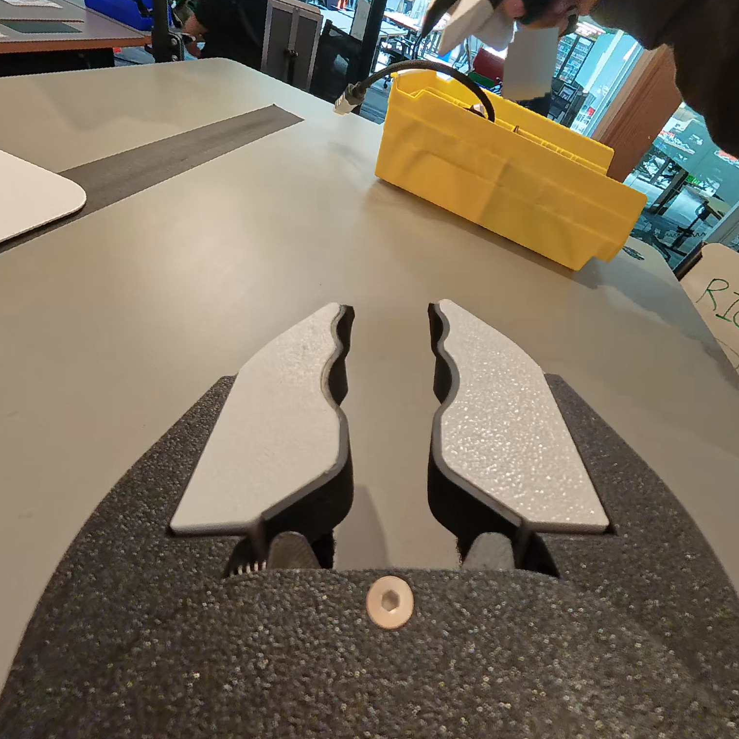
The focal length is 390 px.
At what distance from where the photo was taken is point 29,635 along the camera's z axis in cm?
5.7

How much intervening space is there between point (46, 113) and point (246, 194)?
0.576ft

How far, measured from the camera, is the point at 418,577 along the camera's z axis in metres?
0.055

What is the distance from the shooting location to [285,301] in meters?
0.262

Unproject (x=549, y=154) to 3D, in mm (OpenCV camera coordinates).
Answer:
(176, -211, 353)

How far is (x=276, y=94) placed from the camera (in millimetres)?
545

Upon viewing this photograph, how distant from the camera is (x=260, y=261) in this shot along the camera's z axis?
11.16 inches

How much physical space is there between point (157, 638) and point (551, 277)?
1.452 ft

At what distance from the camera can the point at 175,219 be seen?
286mm

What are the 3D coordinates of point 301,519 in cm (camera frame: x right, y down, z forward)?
(-1.1, 2.5, 7.2)

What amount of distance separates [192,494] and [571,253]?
458 mm

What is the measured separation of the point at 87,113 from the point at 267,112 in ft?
0.687

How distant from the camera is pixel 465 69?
452.5 centimetres

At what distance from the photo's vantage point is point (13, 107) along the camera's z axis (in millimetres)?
321

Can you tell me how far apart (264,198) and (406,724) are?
36.6 centimetres

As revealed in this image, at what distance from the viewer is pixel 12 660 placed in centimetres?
12.6

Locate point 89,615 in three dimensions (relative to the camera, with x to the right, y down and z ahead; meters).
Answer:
(-0.037, 0.032, 0.057)
